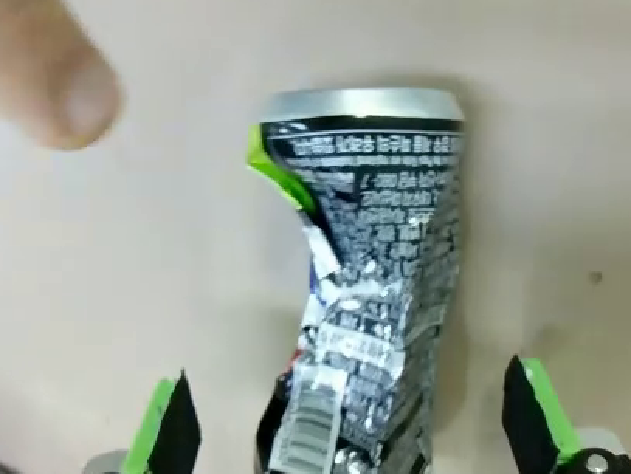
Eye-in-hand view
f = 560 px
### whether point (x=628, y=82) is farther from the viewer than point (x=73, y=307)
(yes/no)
No.

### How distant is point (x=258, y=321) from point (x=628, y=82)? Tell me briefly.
distance from point (x=628, y=82) to point (x=258, y=321) is roughly 13.0 centimetres

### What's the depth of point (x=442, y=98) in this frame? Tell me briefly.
Point (x=442, y=98) lies at roughly 11.6 centimetres from the camera.

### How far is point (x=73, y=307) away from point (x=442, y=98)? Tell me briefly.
Going straight from point (x=73, y=307) to point (x=442, y=98) covers 16.8 centimetres.

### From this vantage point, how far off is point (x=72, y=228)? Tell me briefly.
Point (x=72, y=228) lies at roughly 20.4 centimetres from the camera.

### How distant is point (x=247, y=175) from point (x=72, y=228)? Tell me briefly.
The vector from point (x=72, y=228) to point (x=247, y=175) has a length of 8.1 centimetres.

